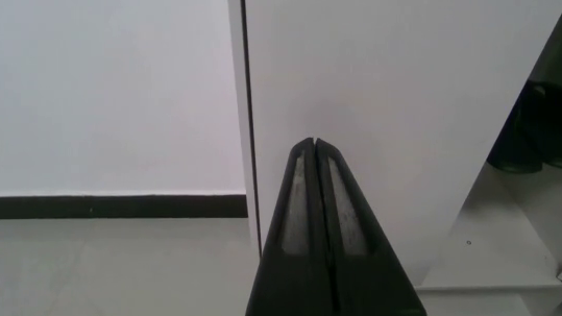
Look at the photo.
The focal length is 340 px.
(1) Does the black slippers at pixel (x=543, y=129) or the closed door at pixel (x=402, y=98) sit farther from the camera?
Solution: The black slippers
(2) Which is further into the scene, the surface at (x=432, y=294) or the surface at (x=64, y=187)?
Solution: The surface at (x=64, y=187)
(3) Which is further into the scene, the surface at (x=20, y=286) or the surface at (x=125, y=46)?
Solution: The surface at (x=20, y=286)
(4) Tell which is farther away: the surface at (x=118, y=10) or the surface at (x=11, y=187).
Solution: The surface at (x=11, y=187)
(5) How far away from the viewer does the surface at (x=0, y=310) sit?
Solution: 22.3 in
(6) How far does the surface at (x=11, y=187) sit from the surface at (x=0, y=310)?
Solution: 8.7 in
